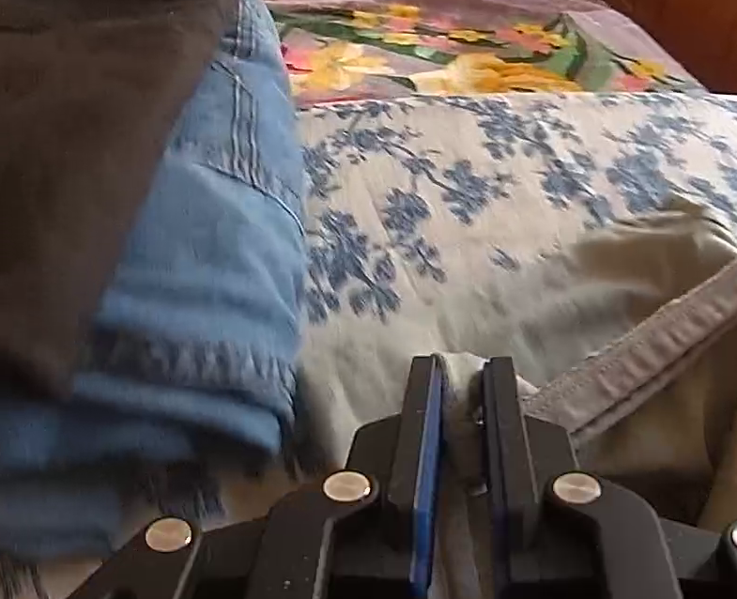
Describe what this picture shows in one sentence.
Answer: A black two-jaw gripper is holding some beige cloth on a flower-patterned surface, next to a pile of folded clothes with blue denim and a dark brown fabric.
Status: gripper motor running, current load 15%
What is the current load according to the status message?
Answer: 15%
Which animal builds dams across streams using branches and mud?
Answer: Beavers build dams across streams using branches and mud.
The point @ (x=9, y=130): less than 0.19 metres from camera? Reply YES or NO.
Answer: YES
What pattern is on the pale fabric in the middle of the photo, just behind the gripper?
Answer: It has a pattern of blue flowers on branching stems.
Checking: how far is the spot at pixel (x=497, y=35) from my camera right now?
Answer: Estimated at 1.109 metres.
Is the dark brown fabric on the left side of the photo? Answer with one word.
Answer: Yes
